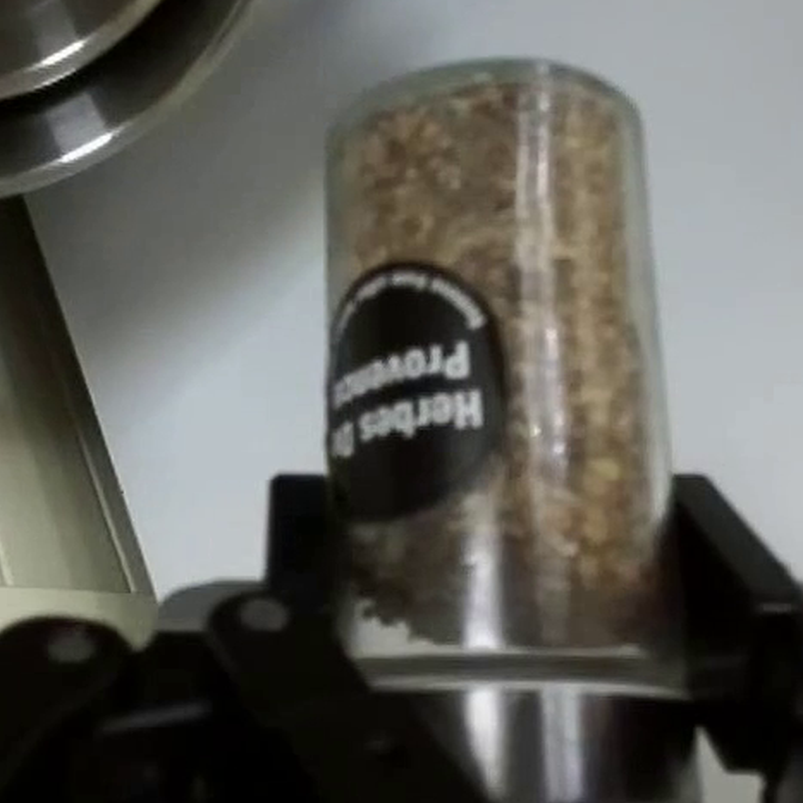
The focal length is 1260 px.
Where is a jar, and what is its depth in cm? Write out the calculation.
Pixel: (514, 310)
Edges: (327, 460), (667, 430)
Span in the image = √((667 − 327)² + (460 − 430)²) = 341 px
Physical span ≈ 4.1 cm
Distance = focal length × physical span / span in the image = 1260 × 4.1 / 341 = 15.1 cm
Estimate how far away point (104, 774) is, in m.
0.12
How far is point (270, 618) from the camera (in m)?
0.12
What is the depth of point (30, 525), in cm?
70.6
